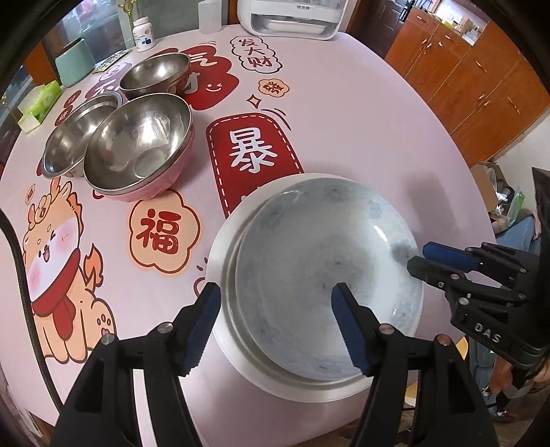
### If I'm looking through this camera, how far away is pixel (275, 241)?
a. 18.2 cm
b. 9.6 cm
a. 18.2 cm

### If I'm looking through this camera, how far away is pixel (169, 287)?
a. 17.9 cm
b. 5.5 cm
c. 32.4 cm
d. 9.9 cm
a. 17.9 cm

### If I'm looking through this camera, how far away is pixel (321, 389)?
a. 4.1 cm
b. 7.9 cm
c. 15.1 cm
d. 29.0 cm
c. 15.1 cm

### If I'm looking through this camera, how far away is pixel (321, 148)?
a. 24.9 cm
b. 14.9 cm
a. 24.9 cm

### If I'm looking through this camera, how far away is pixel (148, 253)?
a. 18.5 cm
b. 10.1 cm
a. 18.5 cm

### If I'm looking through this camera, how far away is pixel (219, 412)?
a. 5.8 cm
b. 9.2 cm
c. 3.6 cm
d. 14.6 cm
d. 14.6 cm

